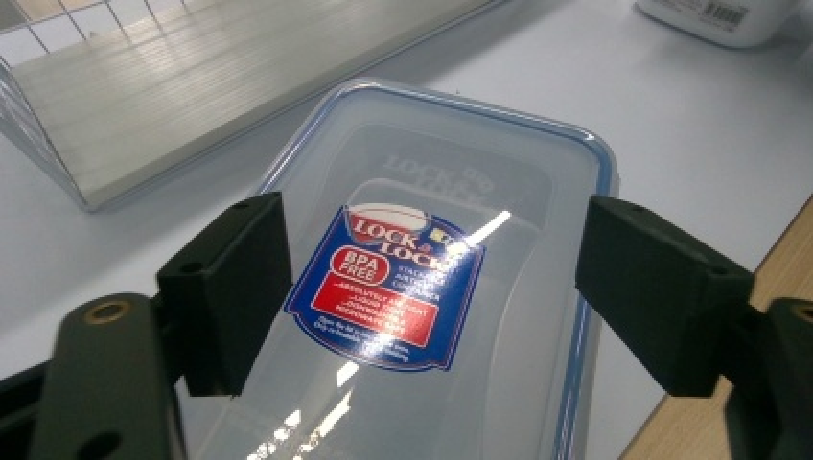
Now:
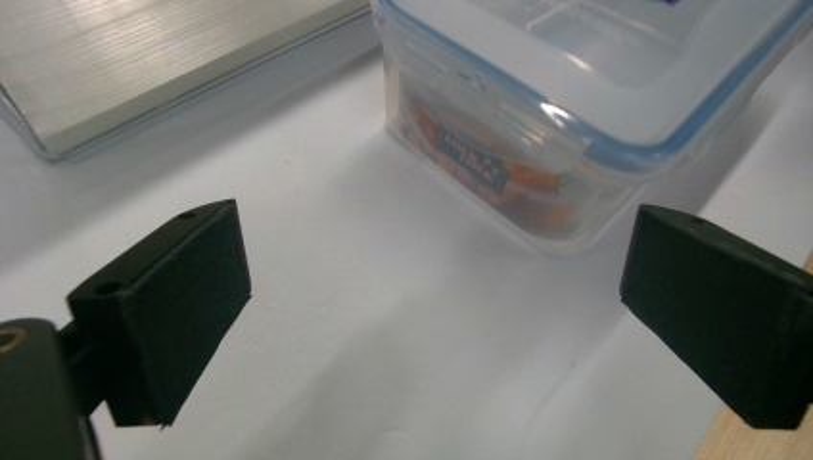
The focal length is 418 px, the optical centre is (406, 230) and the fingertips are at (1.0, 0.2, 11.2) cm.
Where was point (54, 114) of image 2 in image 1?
[94, 173]
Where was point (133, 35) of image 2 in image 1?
[160, 102]
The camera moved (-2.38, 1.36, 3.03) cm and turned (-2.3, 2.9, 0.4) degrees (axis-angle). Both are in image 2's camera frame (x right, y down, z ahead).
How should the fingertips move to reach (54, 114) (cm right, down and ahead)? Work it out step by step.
In image 1: (94, 173)
Lens distortion: small
Corrected for the turn = (94, 173) rotated by (2.3, -2.9, -0.4) degrees = (57, 155)
Parallax in y = 155 - 114 = 41 px
Pixels from centre = 155 - 230 = -75 px
Depth = (focal length · move down - pixels from centre · move ahead) / parallax = (418 · 1.36 - (-75) · 3.03) / 41 = (568.48 - (-227.25)) / 41 = 795.73 / 41 = 19.4 cm
Right of the camera ≈ -16.5 cm
Down from the camera ≈ -5.5 cm
Offset = (right, down, depth) - fingertips = (-16.5, -5.5, 19.4) - (1.0, 0.2, 11.2) = (-17.5, -5.7, 8.2) cm
Between the fingers? no
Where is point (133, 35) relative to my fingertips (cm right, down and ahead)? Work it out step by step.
In image 1: (160, 102)
Lens distortion: small
Corrected for the turn = (160, 102) rotated by (2.3, -2.9, -0.4) degrees = (126, 81)
Parallax in y = 81 - 35 = 46 px
Pixels from centre = 81 - 230 = -149 px
Depth = (focal length · move down - pixels from centre · move ahead) / parallax = (418 · 1.36 - (-149) · 3.03) / 46 = (568.48 - (-451.47)) / 46 = 1019.95 / 46 = 22.2 cm
Right of the camera ≈ -14.7 cm
Down from the camera ≈ -10.5 cm
Offset = (right, down, depth) - fingertips = (-14.7, -10.5, 22.2) - (1.0, 0.2, 11.2) = (-15.7, -10.7, 11.0) cm
Between the fingers? no
